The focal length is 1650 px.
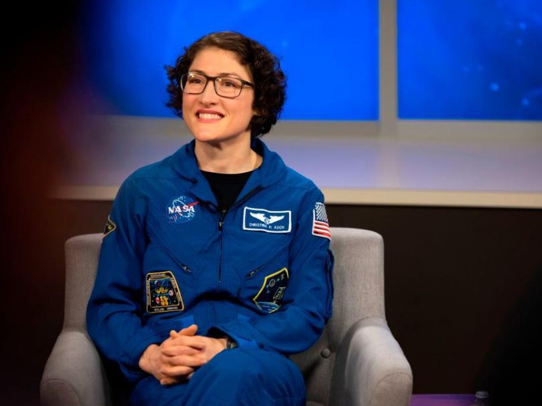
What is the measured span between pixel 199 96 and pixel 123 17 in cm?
390

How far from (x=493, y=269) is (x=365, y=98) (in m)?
2.70

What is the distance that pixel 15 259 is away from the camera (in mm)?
1488

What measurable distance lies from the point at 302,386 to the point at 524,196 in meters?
1.72

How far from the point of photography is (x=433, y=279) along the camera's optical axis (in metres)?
5.17

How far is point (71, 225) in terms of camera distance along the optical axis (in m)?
5.05

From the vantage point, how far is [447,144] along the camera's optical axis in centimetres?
730

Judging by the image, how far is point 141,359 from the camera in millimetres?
3432

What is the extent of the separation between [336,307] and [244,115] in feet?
1.85

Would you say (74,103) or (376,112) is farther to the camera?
(376,112)

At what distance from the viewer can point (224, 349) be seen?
3342mm

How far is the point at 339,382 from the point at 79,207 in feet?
4.95

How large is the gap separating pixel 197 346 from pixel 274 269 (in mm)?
445

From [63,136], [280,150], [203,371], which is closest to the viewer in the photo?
[63,136]

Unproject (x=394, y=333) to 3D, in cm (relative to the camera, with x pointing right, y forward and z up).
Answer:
(40, 527, -42)

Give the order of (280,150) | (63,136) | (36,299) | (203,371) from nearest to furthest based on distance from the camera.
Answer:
1. (63,136)
2. (203,371)
3. (36,299)
4. (280,150)

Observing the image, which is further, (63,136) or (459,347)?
(459,347)

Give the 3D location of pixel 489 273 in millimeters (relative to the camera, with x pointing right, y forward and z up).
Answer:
(678, 5125, -220)

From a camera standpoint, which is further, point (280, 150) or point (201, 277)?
point (280, 150)

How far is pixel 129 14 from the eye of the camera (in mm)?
7536

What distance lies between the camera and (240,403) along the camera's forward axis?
3041 millimetres

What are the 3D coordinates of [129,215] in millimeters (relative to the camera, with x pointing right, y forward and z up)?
(-323, 3769, -29)

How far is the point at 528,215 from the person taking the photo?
16.6 ft
